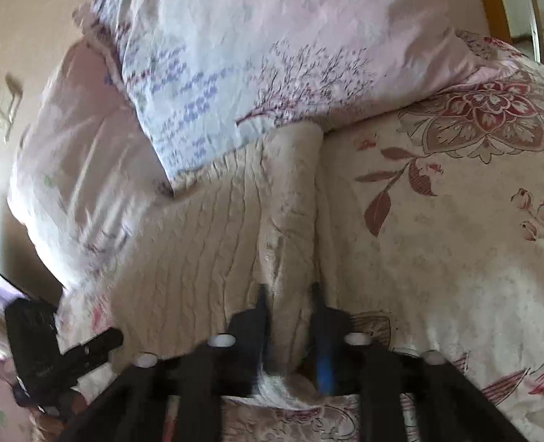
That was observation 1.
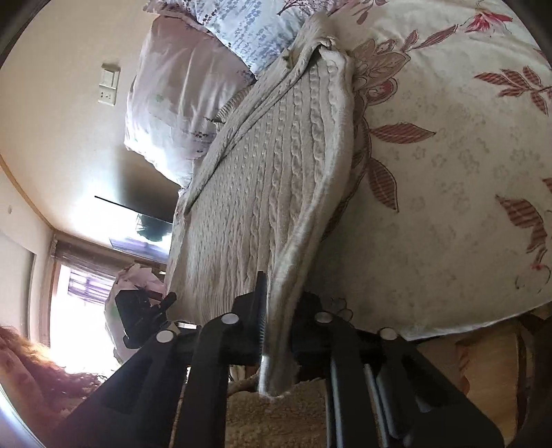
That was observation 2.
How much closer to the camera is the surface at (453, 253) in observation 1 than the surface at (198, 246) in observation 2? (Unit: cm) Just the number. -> 23.4
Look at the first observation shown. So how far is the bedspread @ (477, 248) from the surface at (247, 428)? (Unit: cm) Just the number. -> 17.8
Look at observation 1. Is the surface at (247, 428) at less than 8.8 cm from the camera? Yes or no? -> no
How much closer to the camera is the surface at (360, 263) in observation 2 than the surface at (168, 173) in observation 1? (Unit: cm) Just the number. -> 20.8
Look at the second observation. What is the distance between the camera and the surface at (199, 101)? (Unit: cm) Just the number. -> 42.2
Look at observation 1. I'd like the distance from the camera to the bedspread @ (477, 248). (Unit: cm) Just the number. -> 11.2
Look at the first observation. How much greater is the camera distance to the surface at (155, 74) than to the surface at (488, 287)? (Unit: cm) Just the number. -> 14.3
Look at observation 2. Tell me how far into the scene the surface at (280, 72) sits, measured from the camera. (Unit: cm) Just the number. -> 24.0
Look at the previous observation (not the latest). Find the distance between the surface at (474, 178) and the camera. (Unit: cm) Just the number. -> 13.5
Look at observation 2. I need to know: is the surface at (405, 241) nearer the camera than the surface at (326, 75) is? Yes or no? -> yes
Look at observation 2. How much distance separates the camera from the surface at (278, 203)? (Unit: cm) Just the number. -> 17.0
